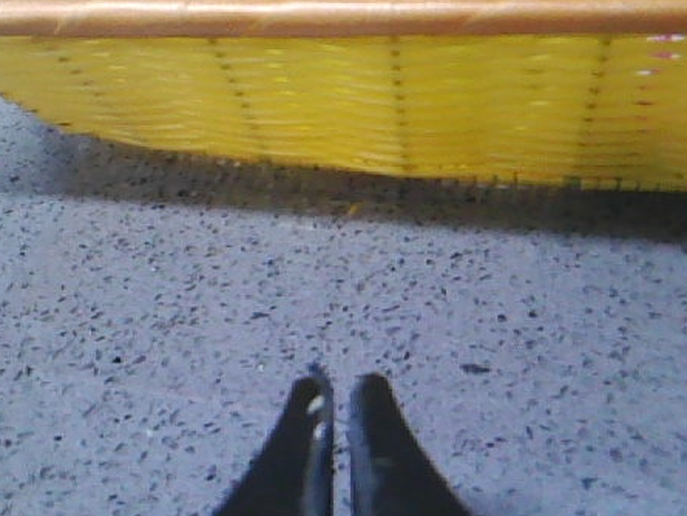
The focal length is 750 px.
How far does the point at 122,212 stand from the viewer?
231 millimetres

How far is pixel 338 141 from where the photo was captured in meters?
0.219

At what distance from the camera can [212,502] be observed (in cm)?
15.4

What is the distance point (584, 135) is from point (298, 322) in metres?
0.088

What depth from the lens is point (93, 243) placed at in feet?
0.721

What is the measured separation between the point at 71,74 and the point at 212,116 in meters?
0.040

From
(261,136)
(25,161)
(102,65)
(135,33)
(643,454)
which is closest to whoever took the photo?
(643,454)

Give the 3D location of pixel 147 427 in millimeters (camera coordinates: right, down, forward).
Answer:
(-43, 37, 169)

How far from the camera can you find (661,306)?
0.614 feet

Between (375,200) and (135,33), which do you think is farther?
(375,200)

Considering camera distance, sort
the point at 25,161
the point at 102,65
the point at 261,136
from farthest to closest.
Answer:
the point at 25,161 > the point at 261,136 > the point at 102,65

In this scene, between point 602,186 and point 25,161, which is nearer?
point 602,186

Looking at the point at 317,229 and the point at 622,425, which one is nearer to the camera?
the point at 622,425

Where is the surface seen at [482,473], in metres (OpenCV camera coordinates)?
(0.028, 0.043, 0.155)

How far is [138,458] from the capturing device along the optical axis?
0.162 metres

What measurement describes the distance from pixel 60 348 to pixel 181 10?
0.087 metres

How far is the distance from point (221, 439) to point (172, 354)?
29 mm

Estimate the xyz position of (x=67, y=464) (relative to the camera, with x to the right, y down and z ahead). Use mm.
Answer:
(-58, 43, 162)

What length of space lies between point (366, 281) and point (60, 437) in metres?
0.082

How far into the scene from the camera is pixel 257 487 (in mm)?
84

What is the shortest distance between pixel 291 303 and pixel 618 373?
80mm

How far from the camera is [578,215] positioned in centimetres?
21.6

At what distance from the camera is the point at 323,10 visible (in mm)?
167
